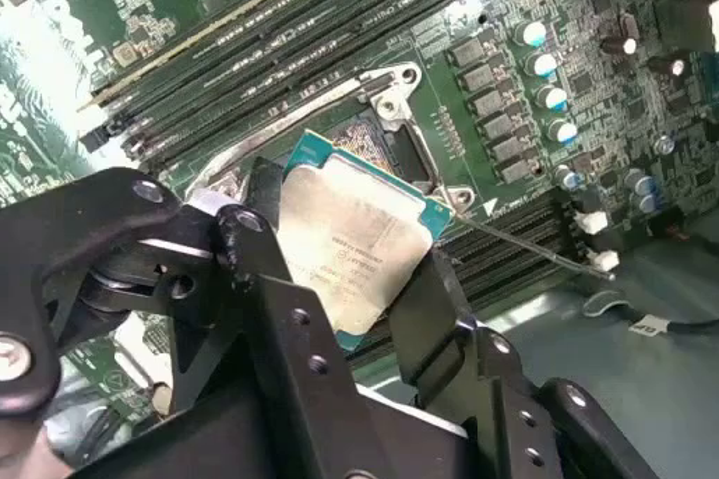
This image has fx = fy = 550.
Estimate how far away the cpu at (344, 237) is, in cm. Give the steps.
Real size ≈ 4.3 cm
Opposite edges: (279, 189), (405, 283)
Apparent size = √((405 - 279)² + (283 - 189)²) = 157 px
Depth = focal length × real size / apparent size = 550 × 4.3 / 157 = 15.1 cm
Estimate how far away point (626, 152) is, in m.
0.229
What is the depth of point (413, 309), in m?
0.143
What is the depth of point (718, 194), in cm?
24.1
